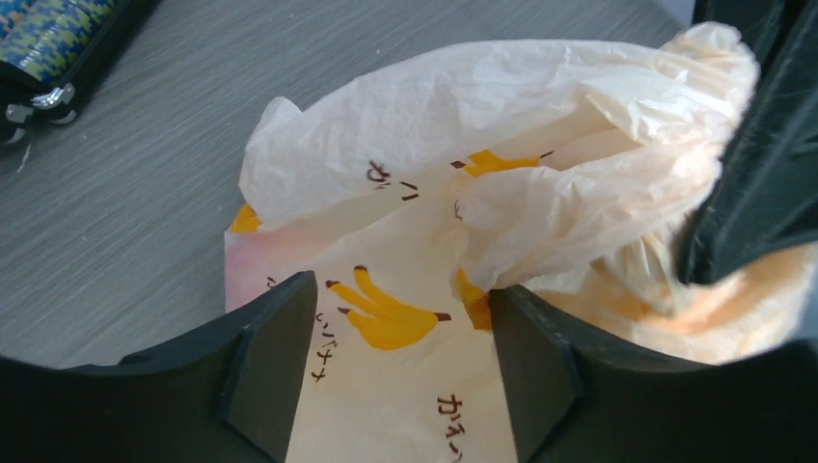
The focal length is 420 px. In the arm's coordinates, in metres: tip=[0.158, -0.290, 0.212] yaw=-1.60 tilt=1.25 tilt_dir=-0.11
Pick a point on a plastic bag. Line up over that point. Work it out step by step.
Plastic bag: pixel (504, 164)
Where the gripper would land: (348, 344)
Gap right in the picture ≈ 0.019 m
Gap up in the picture ≈ 0.023 m
Picture right, in the arm's axes = (cos(yaw), sin(yaw)) = (cos(-1.60), sin(-1.60)) = (-0.029, -1.000)
Picture up, in the arm's axes = (-sin(yaw), cos(yaw)) = (1.000, -0.029)
Move = gap right × picture right + gap up × picture up = 0.019 × (-0.029, -1.000) + 0.023 × (1.000, -0.029) = (0.022, -0.020) m
New position = tip + move = (0.158, -0.290) + (0.022, -0.020) = (0.180, -0.310) m
Length of the move = √(0.022² + (-0.020)²) = 0.030 m
Lined up to begin with (within 0.02 m)? 0.030 ≥ 0.02, so no
